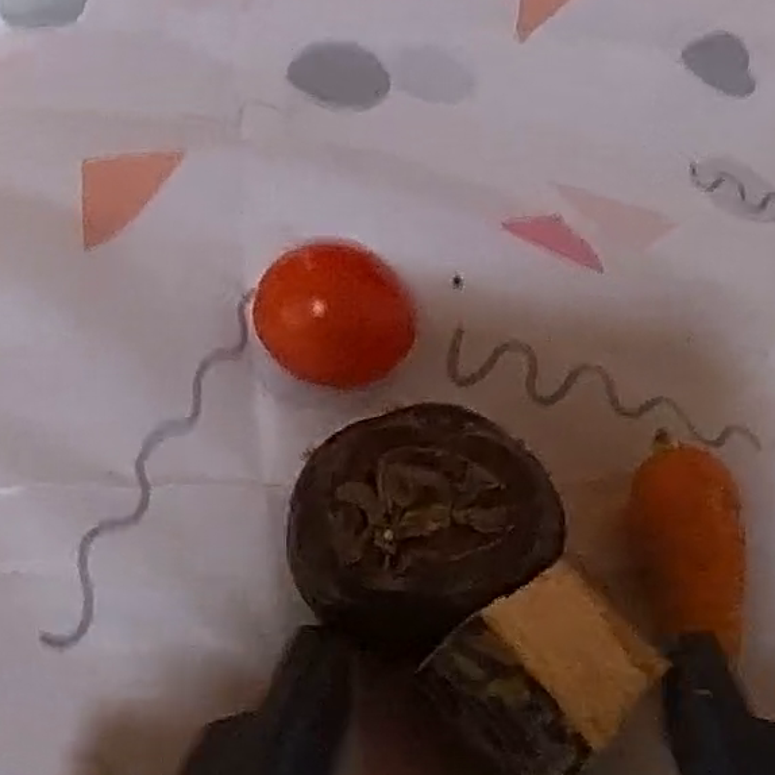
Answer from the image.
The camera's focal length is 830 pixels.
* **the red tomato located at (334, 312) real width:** 30 mm.
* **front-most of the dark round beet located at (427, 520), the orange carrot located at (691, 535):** The dark round beet.
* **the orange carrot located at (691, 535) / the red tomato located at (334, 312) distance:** 74 mm.
